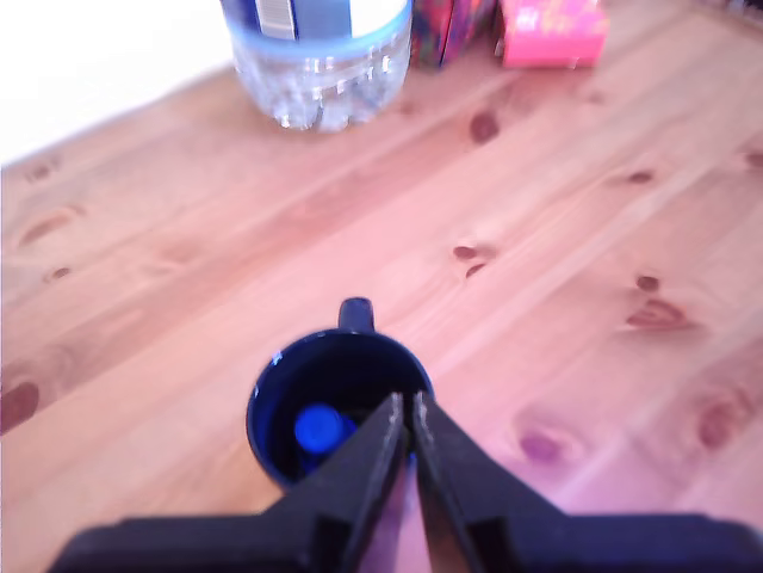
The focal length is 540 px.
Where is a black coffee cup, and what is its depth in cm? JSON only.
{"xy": [342, 369], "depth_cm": 27.7}
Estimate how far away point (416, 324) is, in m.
0.364
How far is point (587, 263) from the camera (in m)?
0.392
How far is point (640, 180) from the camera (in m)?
0.436
